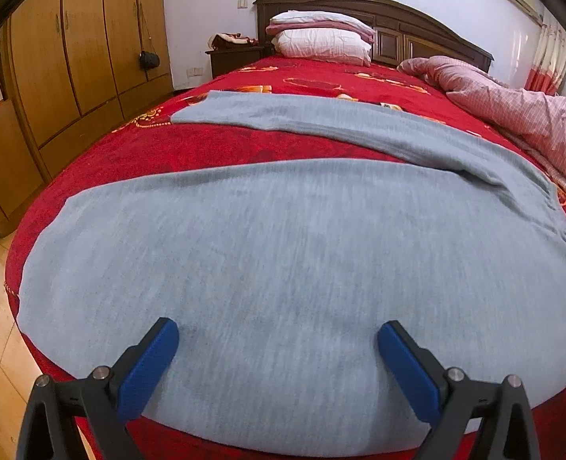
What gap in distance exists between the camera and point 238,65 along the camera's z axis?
1506 mm

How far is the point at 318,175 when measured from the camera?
0.16 m

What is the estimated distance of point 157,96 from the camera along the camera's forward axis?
71.17 inches

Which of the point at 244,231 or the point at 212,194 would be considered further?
the point at 212,194

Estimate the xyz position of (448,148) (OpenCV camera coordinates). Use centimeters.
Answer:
(20.8, -10.8, 24.2)

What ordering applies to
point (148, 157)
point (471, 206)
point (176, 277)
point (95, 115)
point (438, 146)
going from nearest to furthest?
point (176, 277), point (471, 206), point (148, 157), point (438, 146), point (95, 115)

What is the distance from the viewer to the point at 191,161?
0.631ft

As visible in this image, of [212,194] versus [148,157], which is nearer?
[212,194]

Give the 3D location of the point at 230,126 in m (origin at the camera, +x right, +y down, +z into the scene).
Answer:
(-0.058, -0.118, 0.252)

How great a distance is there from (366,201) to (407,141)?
11.5cm

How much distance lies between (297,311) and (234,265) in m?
0.04

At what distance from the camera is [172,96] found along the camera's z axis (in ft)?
6.71

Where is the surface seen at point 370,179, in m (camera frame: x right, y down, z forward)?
(0.062, -0.037, 0.163)

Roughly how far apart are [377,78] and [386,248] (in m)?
0.93

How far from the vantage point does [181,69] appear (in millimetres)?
1898

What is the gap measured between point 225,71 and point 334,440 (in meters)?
2.04

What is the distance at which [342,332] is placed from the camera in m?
0.10

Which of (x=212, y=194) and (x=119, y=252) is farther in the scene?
(x=212, y=194)

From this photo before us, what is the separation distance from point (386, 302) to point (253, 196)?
99mm

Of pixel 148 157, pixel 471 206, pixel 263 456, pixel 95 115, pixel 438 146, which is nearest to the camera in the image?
pixel 263 456

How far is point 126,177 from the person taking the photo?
18.3 cm

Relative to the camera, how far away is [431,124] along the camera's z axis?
29.8 centimetres

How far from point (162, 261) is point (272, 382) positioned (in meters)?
0.09
